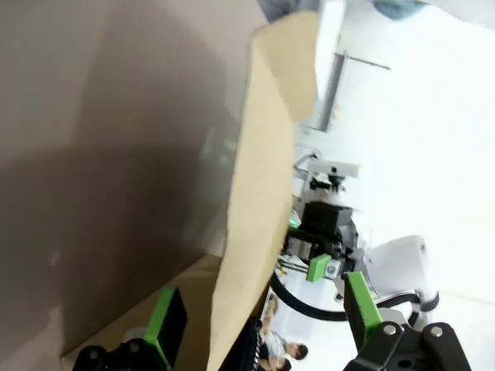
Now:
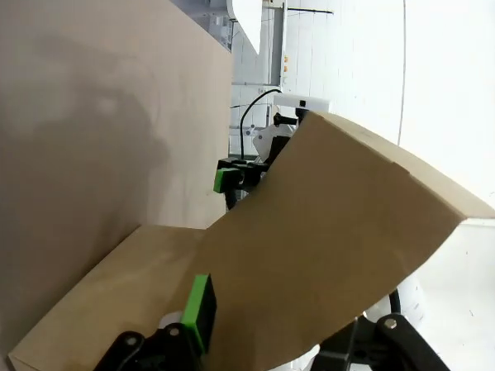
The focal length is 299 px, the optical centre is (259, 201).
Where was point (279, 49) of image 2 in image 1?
[332, 95]
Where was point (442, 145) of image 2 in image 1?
[470, 220]
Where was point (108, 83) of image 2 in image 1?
[219, 116]
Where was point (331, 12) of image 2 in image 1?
[388, 68]
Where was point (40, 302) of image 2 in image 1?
[114, 318]
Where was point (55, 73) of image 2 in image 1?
[185, 97]
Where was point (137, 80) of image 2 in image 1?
[239, 117]
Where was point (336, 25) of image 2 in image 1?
[391, 82]
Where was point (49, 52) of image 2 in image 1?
[184, 74]
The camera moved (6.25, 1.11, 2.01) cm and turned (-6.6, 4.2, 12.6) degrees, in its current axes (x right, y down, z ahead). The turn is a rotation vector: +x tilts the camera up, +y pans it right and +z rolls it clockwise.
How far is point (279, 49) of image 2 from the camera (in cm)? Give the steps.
Same point in image 1: (332, 95)
Lens distortion: too large to triangulate
Depth ≈ 271.3 cm
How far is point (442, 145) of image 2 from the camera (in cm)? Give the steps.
Same point in image 1: (470, 220)
Lens distortion: too large to triangulate
Depth ≈ 359.5 cm
